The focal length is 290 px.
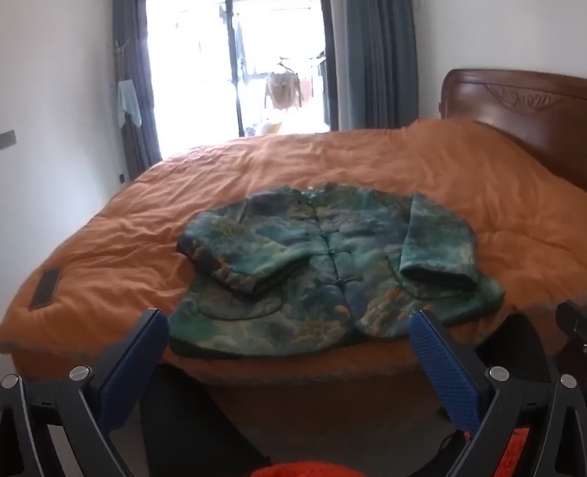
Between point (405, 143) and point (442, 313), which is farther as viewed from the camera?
point (405, 143)

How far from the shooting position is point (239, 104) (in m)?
2.69

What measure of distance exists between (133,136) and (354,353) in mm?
2789

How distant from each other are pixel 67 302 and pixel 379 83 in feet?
9.22

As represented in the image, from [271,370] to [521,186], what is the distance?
3.459 ft

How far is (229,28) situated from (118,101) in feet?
4.35

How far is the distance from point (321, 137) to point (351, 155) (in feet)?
1.44

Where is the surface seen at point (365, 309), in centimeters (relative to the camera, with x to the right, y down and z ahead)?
(11.0, 10.8, 41.9)

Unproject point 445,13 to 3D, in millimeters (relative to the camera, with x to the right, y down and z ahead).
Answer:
(1260, -1819, 1545)

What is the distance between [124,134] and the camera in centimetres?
230.1

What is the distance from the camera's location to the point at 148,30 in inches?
81.14

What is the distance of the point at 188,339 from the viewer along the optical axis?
0.36 meters

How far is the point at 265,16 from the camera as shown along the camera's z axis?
2.44m

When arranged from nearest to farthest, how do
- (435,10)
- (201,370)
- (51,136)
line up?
(201,370), (51,136), (435,10)

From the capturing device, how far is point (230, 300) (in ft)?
1.45

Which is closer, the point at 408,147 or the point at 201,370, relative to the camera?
the point at 201,370

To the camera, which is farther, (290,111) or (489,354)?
(290,111)

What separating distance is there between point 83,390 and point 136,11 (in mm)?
3176

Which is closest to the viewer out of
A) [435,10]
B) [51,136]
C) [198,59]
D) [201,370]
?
[201,370]

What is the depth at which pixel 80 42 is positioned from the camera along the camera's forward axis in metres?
1.40

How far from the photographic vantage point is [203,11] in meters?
2.25

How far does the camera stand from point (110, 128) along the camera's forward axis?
2128 millimetres

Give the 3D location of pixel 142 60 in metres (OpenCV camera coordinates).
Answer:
(-1.456, -1.706, 2.090)
